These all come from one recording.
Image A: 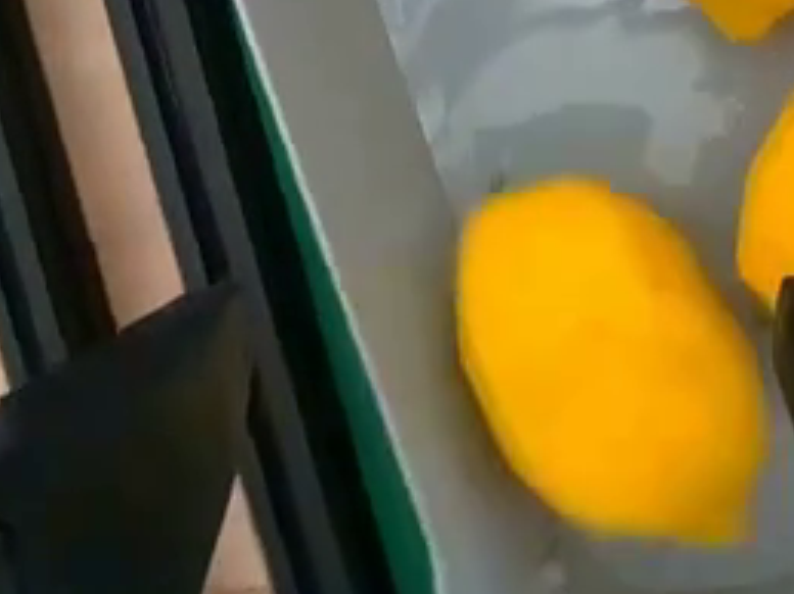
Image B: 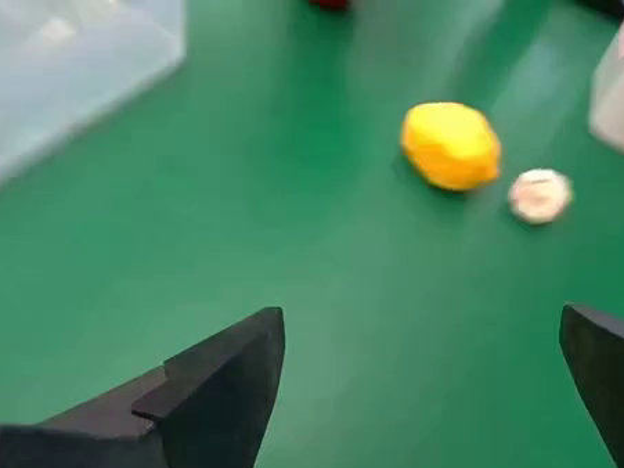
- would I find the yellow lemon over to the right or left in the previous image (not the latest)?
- Right.
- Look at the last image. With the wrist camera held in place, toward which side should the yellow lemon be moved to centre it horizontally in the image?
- Left.
